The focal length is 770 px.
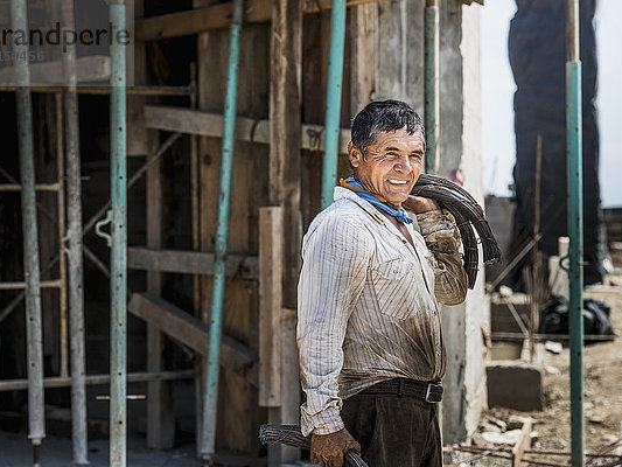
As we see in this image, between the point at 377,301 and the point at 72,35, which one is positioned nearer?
the point at 377,301

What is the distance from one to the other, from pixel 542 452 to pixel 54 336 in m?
3.85

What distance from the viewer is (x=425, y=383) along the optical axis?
261 centimetres

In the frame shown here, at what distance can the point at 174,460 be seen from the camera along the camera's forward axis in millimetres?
5383

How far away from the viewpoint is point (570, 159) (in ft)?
15.5

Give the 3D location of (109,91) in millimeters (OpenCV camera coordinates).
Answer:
(-1373, -964, 5217)

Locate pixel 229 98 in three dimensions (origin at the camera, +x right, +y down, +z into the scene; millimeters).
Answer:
(-522, -861, 4904)

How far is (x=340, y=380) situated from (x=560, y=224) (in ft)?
51.7

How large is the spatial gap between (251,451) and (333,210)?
328cm

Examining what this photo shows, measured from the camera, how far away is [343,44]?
14.3 feet

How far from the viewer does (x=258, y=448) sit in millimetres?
5307

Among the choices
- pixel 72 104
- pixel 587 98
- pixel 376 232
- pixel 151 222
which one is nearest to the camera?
pixel 376 232

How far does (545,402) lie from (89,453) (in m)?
4.32

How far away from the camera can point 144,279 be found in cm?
661

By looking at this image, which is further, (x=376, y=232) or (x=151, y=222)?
(x=151, y=222)

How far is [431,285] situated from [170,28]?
11.5 feet

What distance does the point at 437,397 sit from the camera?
2.64 m

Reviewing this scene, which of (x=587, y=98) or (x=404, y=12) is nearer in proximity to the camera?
(x=404, y=12)

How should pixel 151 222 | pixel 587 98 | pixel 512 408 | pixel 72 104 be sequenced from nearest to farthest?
1. pixel 72 104
2. pixel 151 222
3. pixel 512 408
4. pixel 587 98

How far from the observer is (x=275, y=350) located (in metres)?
4.72

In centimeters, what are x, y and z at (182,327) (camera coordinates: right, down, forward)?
(-90, 66, 538)

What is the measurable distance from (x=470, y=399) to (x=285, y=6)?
3.23 meters

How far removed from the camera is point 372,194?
8.54ft
